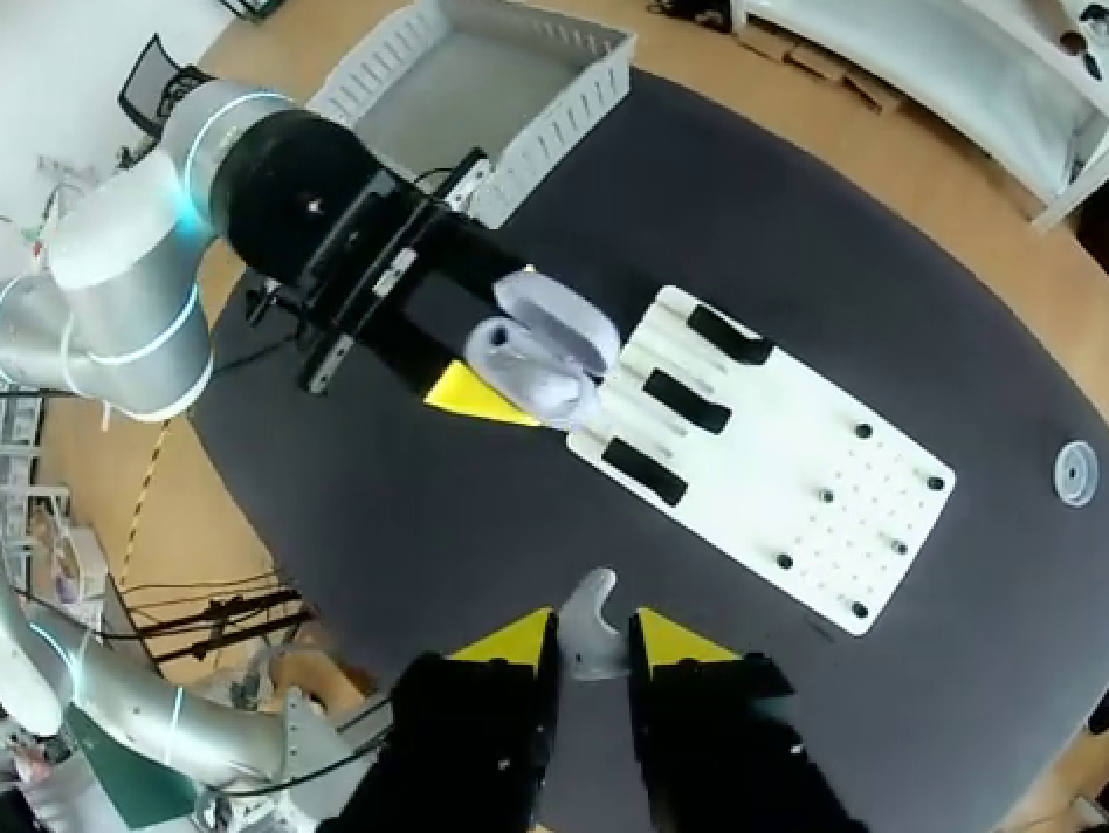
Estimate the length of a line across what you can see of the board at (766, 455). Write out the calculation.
Actual size ~ 15.7 cm
Opposite edges: (710, 542), (819, 375)
Size in the image = sqrt((819 - 710)**2 + (542 - 375)**2) = 199 px
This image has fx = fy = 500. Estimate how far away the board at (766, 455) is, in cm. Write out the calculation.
Distance = focal length * actual size / size in the image = 500 * 15.7 / 199 = 39.4 cm
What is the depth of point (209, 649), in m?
0.87
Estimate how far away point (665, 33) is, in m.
1.22
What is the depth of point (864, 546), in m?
0.35
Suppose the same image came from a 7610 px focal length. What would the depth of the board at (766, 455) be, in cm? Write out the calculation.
Distance = focal length * actual size / size in the image = 7610 * 15.7 / 199 = 600.4 cm
